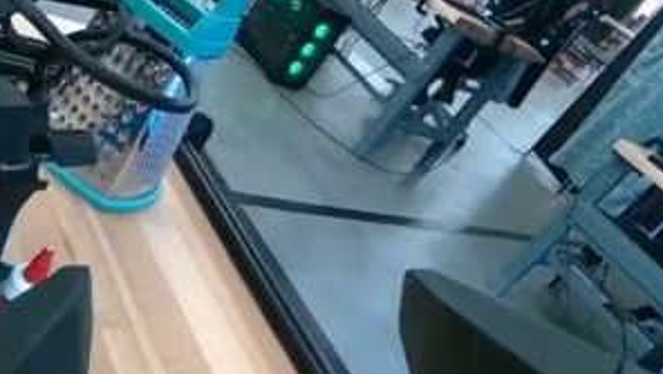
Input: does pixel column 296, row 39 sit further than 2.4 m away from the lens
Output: yes
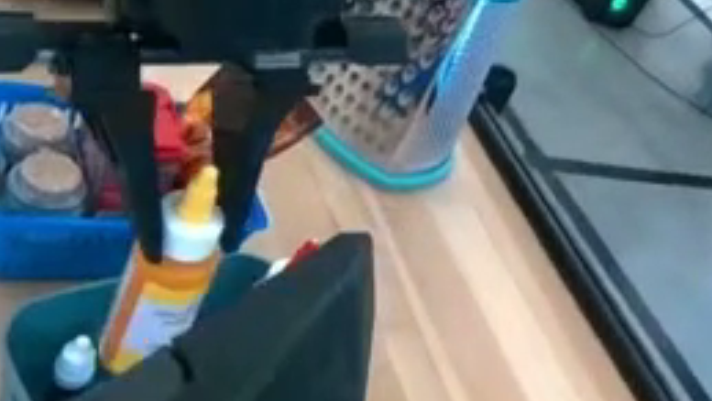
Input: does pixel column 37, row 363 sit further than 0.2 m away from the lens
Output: yes
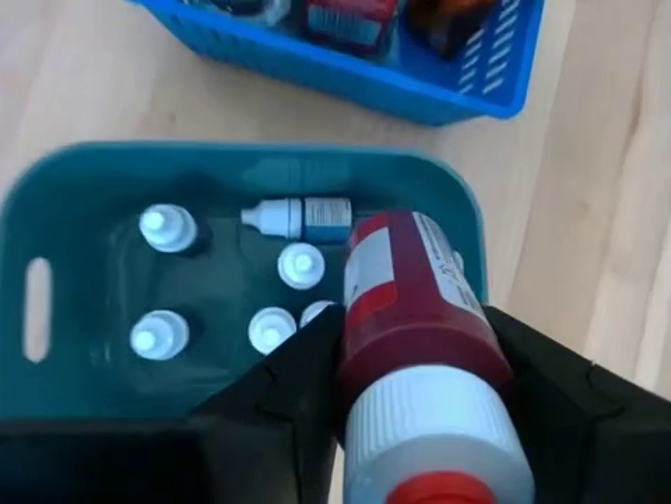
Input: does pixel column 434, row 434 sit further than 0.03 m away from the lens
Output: yes
